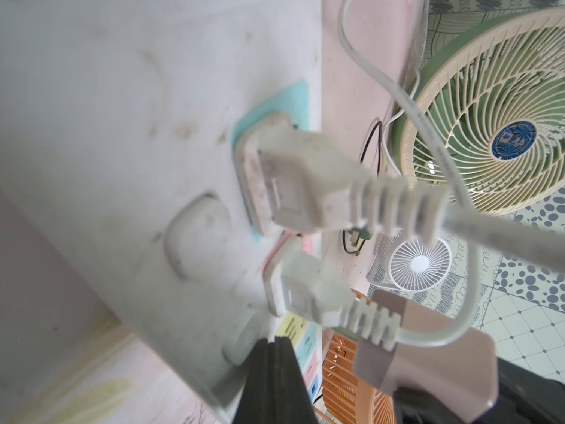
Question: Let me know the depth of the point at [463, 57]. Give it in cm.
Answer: Estimated at 27.6 cm.

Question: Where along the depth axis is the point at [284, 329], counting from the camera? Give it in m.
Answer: The depth is 0.108 m.

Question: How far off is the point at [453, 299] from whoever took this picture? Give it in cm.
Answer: Somewhere near 66.3 cm.

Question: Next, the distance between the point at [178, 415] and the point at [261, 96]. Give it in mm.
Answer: Around 127 mm.

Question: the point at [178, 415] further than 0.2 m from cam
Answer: No.

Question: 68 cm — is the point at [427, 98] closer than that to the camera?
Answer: Yes.

